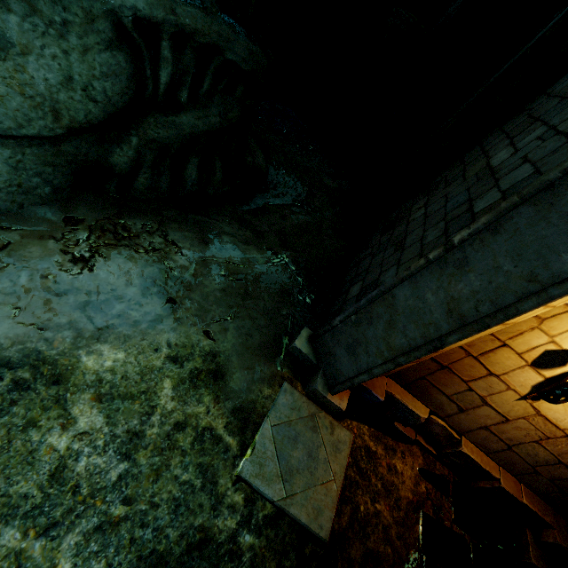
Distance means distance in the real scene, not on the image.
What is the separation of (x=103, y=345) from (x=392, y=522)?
12.2ft

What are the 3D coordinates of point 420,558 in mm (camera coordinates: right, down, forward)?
(1543, 3111, 3217)

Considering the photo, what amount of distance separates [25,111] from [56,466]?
10.1 feet

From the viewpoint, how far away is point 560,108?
140 inches

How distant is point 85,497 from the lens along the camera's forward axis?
84.0 inches

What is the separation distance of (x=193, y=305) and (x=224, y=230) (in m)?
1.54

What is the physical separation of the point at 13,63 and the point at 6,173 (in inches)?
39.3

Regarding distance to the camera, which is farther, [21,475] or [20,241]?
[20,241]

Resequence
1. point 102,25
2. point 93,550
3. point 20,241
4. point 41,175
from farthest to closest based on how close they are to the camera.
1. point 41,175
2. point 20,241
3. point 102,25
4. point 93,550

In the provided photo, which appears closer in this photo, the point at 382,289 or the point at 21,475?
the point at 21,475

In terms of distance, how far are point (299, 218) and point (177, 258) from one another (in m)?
3.03

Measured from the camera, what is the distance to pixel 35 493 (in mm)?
2021

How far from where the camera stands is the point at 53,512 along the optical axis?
2018 mm

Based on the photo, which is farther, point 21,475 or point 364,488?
point 364,488

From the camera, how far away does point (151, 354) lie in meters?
2.89

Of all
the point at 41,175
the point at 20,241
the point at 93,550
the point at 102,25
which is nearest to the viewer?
the point at 93,550

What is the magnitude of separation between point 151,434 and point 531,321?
3.64 m

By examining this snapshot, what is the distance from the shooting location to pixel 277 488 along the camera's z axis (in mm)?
2773

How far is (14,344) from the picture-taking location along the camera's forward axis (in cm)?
241

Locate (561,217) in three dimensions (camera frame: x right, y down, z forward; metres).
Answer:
(1.91, -0.45, 1.95)

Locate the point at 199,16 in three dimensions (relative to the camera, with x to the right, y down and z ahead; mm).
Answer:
(-852, -2690, 2855)

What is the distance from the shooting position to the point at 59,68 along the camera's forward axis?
257 cm

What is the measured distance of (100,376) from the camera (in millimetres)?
2580
